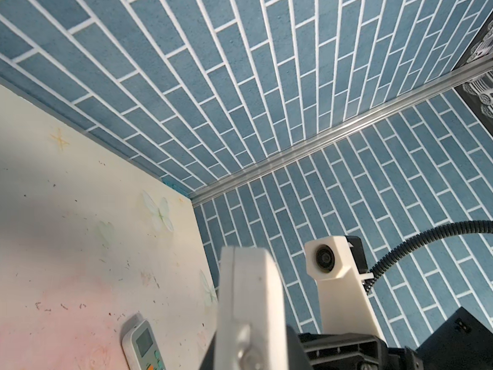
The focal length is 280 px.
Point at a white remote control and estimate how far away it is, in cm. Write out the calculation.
Position in the image: (141, 348)
Endpoints: (129, 366), (160, 355)
Apparent size = sqrt((160 - 129)**2 + (366 - 355)**2) = 33 px
True size ~ 4.5 cm
Distance = focal length * true size / apparent size = 280 * 4.5 / 33 = 38.2 cm
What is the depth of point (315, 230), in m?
0.792
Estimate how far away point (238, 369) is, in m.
0.067
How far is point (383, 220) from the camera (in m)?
0.756
